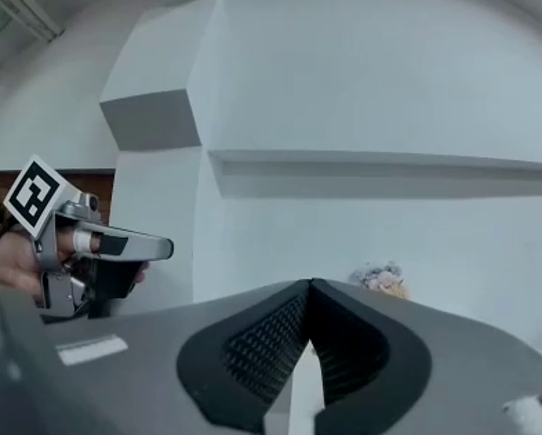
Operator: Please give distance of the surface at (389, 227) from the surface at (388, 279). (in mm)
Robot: 236 millimetres.
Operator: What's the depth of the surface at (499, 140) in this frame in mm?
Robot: 530 millimetres.
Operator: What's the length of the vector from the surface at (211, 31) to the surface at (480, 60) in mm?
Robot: 1349 millimetres.
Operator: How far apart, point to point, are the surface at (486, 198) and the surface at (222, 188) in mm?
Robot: 1260 millimetres.
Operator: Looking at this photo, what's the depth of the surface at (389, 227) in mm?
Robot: 775 millimetres.
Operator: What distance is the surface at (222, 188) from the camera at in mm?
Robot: 896 millimetres.
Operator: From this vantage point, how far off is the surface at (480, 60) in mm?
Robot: 541 millimetres.
